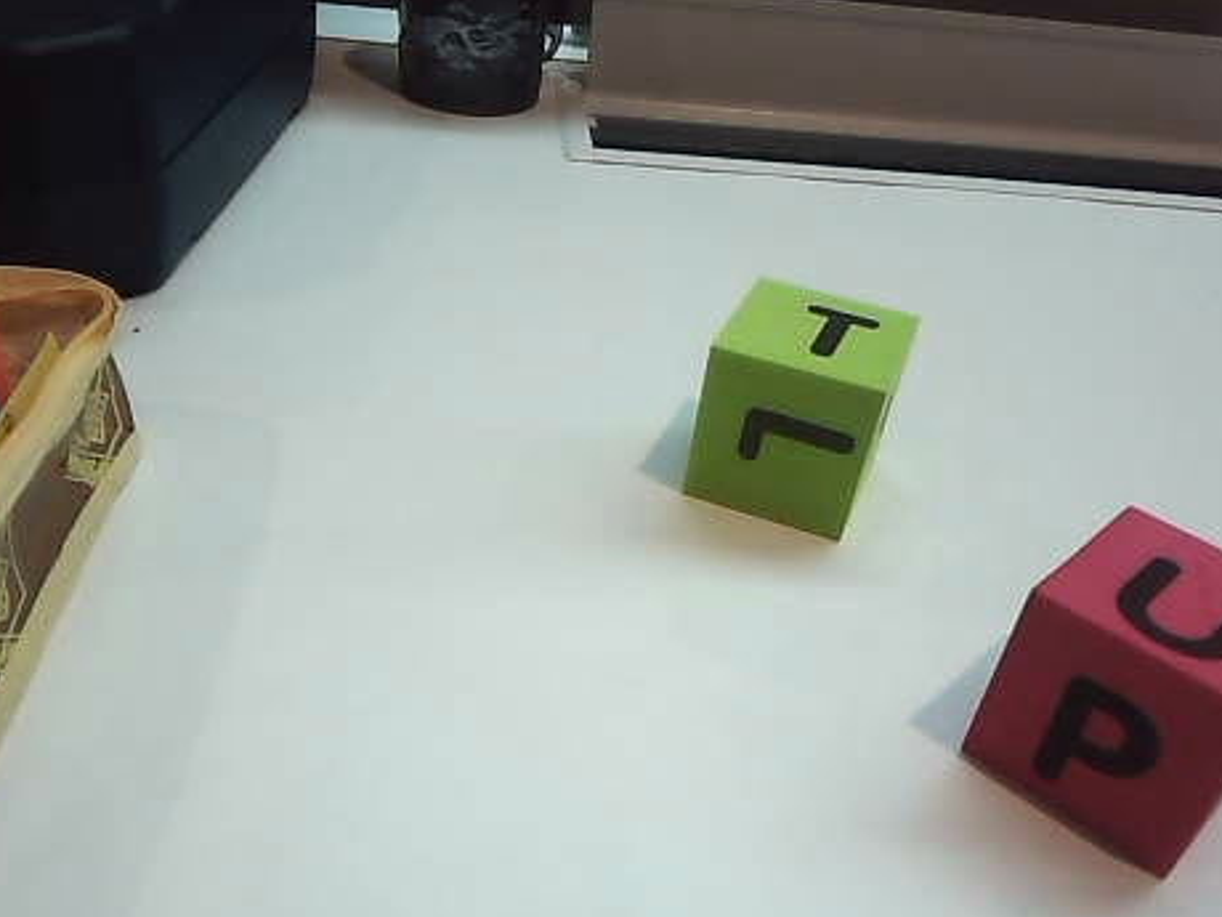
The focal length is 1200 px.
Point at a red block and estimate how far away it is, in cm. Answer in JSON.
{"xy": [1154, 687], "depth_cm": 24.7}
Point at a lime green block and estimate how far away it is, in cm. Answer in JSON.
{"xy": [803, 407], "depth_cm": 33.2}
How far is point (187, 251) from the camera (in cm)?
46.1
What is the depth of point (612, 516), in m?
0.354
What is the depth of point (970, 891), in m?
0.257
